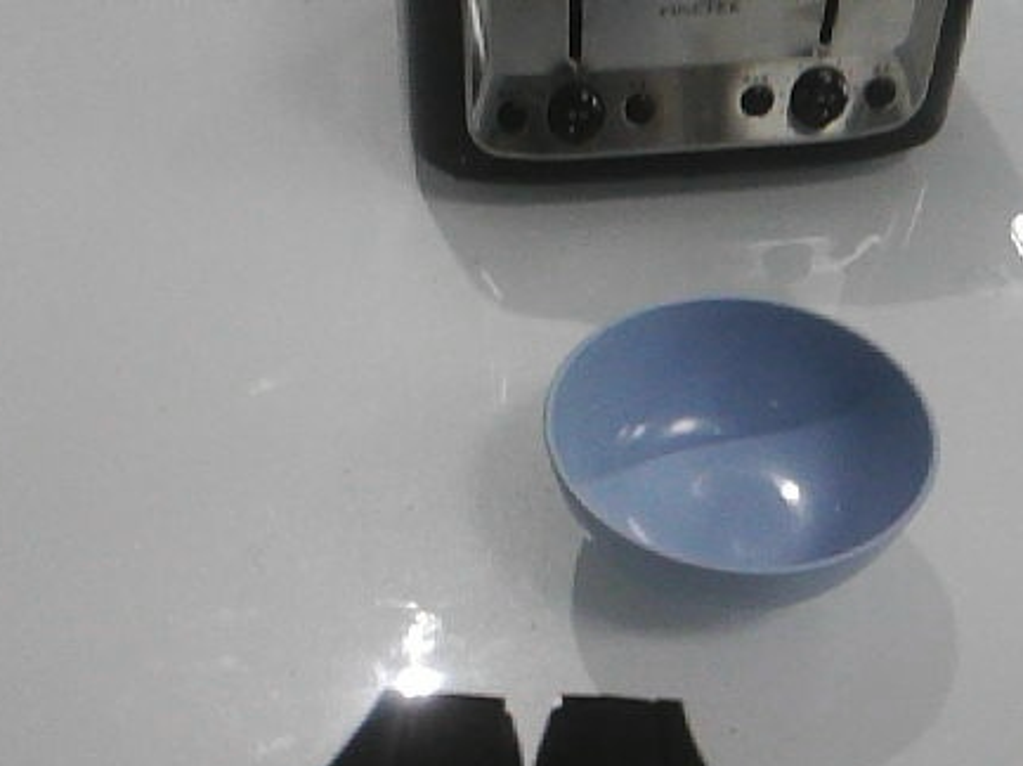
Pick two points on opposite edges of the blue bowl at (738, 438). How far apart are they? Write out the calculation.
Real size ≈ 13.3 cm
Edges: (546, 438), (934, 438)
Apparent size = 934 - 546 = 388 px
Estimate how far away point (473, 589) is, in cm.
42.8
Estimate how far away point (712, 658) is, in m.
0.408
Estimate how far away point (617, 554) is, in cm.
38.2
